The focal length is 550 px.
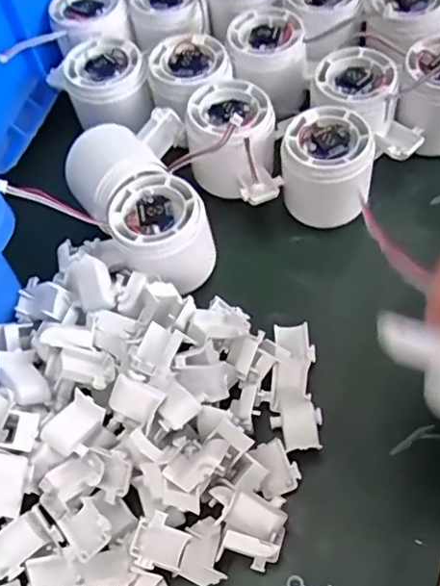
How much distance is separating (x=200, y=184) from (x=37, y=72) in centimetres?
15.4

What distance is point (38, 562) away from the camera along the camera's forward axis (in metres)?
0.275

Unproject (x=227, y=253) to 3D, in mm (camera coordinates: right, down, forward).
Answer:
(7, -19, 387)

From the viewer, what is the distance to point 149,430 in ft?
0.955

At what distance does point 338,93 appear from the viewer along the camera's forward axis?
0.405 meters

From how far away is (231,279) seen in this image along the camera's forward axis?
1.248 feet

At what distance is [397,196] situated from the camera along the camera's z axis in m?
0.408

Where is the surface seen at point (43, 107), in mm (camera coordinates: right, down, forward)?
(-128, -126, 481)

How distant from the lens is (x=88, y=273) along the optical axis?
13.93 inches

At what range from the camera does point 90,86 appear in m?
0.437

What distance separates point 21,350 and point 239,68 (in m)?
0.250

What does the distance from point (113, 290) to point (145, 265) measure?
25 millimetres

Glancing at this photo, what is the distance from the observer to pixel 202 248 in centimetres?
37.6

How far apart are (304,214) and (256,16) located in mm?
157

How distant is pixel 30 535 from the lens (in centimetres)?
28.1

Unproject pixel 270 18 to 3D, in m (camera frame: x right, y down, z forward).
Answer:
(0.040, -0.183, 0.462)
